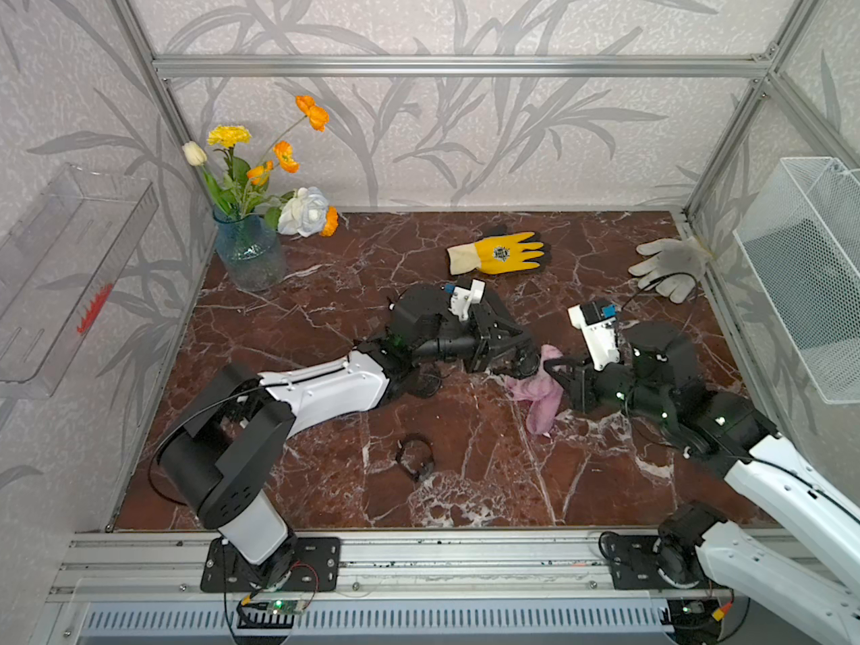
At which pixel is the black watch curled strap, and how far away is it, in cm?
(415, 451), 86.3 cm
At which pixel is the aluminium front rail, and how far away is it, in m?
(539, 564), 0.763 m
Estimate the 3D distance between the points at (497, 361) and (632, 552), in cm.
35.5
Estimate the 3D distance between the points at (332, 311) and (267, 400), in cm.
55.7
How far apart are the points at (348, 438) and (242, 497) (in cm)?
42.0
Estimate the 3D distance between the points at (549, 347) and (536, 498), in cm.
26.4
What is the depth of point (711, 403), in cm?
57.1
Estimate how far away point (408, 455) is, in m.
0.860
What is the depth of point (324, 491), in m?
0.821
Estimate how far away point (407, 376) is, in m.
0.667
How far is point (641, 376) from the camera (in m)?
0.589
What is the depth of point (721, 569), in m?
0.610
